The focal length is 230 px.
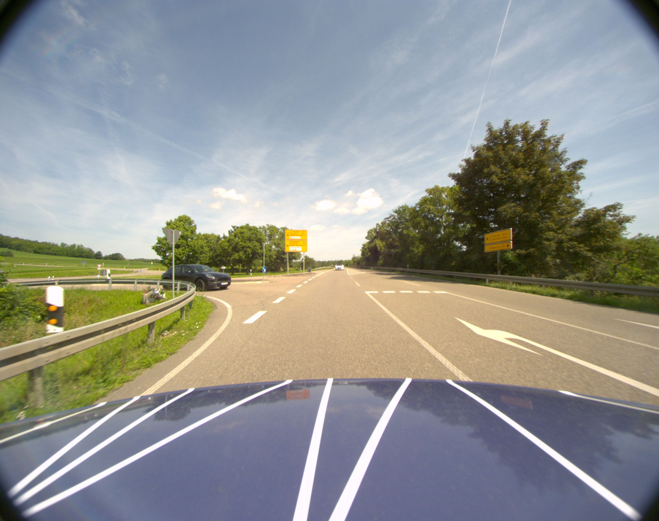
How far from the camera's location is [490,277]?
14750 millimetres

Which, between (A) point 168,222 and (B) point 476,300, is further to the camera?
(A) point 168,222

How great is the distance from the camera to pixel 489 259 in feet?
58.4

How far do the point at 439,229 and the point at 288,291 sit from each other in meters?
22.6

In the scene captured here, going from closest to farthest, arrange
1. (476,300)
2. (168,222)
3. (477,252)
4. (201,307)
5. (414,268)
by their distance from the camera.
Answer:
(201,307) → (476,300) → (477,252) → (414,268) → (168,222)

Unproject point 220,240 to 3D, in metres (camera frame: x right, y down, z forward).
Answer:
(-27.15, -5.54, 56.90)

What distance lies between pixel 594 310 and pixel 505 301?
2400mm

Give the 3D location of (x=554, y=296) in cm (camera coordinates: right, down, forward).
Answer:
(987, 148, 1023)

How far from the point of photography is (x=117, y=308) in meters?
10.5

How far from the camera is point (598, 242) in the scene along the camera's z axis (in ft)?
47.4

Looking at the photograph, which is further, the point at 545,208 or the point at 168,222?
the point at 168,222

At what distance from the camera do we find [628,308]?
25.5 ft

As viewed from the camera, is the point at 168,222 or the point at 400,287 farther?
the point at 168,222

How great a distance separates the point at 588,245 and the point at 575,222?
2.46 metres

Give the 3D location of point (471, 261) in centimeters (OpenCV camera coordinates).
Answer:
(1313, -12, 2154)

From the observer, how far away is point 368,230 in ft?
251

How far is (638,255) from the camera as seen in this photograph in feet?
48.6

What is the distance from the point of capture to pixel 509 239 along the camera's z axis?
1446 cm

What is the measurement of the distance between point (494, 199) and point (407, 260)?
19.7 m

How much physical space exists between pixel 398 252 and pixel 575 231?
28.9m

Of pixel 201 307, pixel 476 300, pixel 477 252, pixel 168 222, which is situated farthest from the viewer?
pixel 168 222

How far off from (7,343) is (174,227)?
1971 inches

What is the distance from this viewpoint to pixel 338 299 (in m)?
10.3
